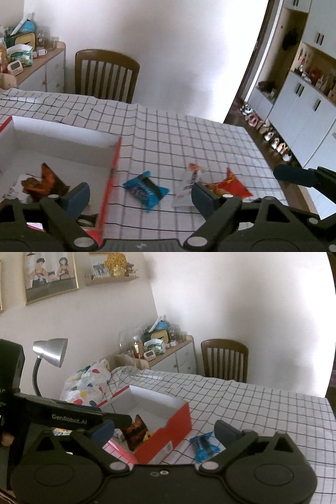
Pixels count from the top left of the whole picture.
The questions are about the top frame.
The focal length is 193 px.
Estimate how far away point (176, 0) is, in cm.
93.8
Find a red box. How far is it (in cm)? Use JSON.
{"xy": [114, 163], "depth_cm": 34.1}
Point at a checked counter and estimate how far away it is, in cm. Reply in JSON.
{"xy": [194, 143], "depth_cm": 60.4}
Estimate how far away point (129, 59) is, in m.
1.100
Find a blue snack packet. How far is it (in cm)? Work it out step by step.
Pixel: (145, 190)
Endpoints: (134, 177), (159, 202)
Apparent size = √((159 - 134)² + (202 - 177)²) = 35 px
Actual size ≈ 7.7 cm
Distance from the camera = focal length × actual size / apparent size = 193 × 7.7 / 35 = 42.5 cm
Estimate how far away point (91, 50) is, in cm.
112.2
